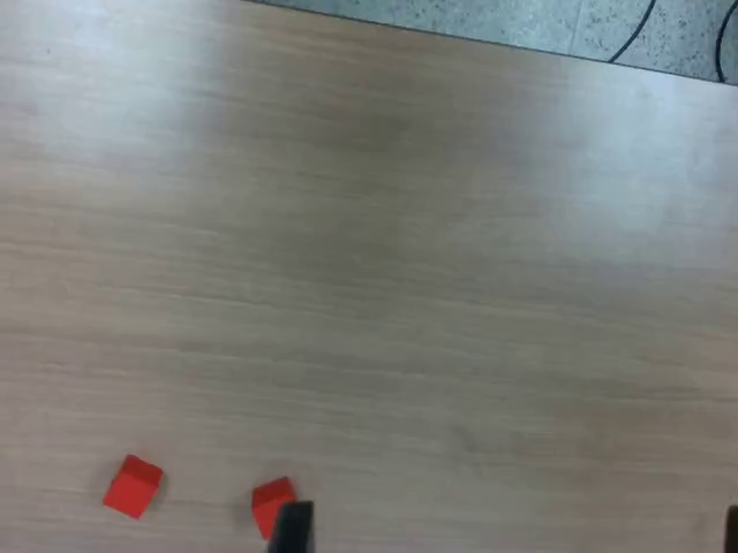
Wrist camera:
the red cube at 134,486 est. width ... 25 millimetres
the red cube at 134,486 distance to camera ... 447 millimetres
